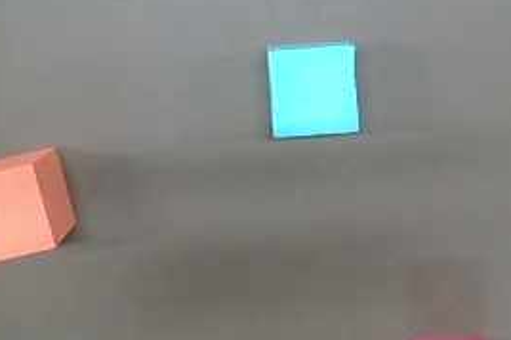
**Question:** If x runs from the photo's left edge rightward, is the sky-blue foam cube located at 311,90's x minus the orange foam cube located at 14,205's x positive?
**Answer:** yes

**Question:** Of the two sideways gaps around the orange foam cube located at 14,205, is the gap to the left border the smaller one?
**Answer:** yes

